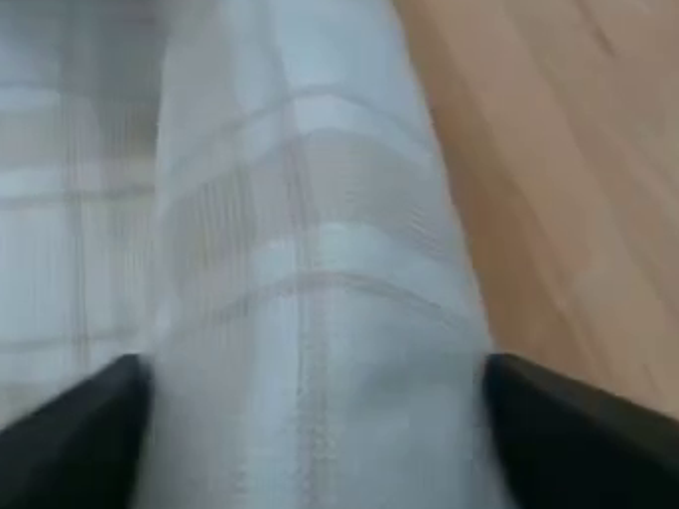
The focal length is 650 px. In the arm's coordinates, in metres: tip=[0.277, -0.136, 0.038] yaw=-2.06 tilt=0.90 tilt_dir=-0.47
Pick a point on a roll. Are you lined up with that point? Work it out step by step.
Roll: pixel (310, 277)
Going straight down, the gripper lands at: (315, 395)
Error right in the picture ≈ -0.001 m
Error up in the picture ≈ 0.014 m
Picture right, in the arm's axes = (cos(yaw), sin(yaw)) = (cos(-2.06), sin(-2.06)) = (-0.470, -0.883)
Picture up, in the arm's axes = (-sin(yaw), cos(yaw)) = (0.883, -0.470)
Move = error right × picture right + error up × picture up = -0.001 × (-0.470, -0.883) + 0.014 × (0.883, -0.470) = (0.013, -0.006) m
Target = tip + move = (0.277, -0.136) + (0.013, -0.006) = (0.290, -0.142) m
Distance to move = √(0.013² + (-0.006)²) = 0.014 m
Lined up (within 0.02 m)? 0.014 < 0.02, so yes
